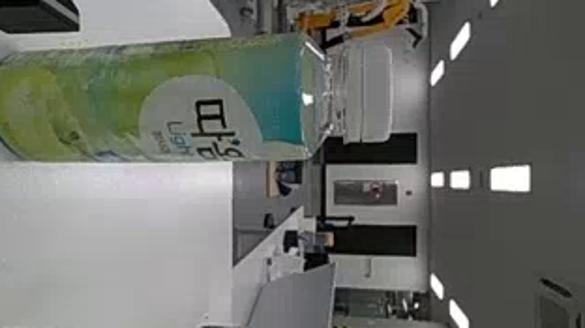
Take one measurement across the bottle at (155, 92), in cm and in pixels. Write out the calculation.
Actual span ~ 5.5 cm
Edge pixels: (155, 43), (156, 159)
Span in pixels = sqrt((156 - 155)**2 + (159 - 43)**2) = 116 px
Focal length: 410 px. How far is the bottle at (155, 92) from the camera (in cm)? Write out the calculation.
Distance from the camera = focal length * actual span / span in pixels = 410 * 5.5 / 116 = 19.4 cm
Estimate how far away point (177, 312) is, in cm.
40.0
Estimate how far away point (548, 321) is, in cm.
376.7
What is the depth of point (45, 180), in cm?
23.9
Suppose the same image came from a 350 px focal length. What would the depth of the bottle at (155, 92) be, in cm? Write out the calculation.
Distance from the camera = focal length * actual span / span in pixels = 350 * 5.5 / 116 = 16.6 cm
